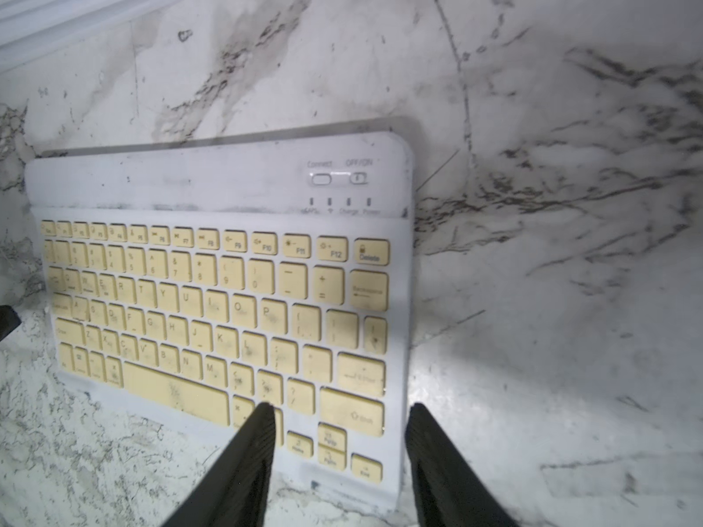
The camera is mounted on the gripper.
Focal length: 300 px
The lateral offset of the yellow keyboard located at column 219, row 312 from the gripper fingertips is 0.063 m to the left.
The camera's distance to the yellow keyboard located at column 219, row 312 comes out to 0.150 m.
